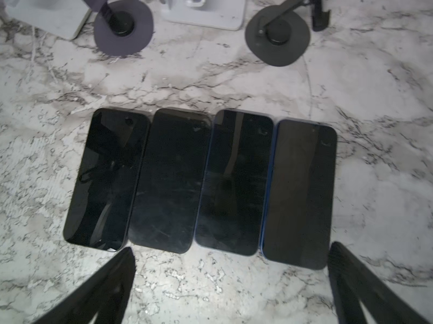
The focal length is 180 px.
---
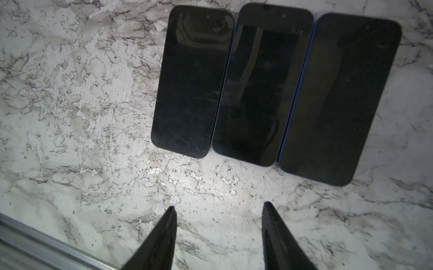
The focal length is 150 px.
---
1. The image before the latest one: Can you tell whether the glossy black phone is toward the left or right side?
Left
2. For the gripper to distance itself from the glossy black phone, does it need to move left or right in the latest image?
Left
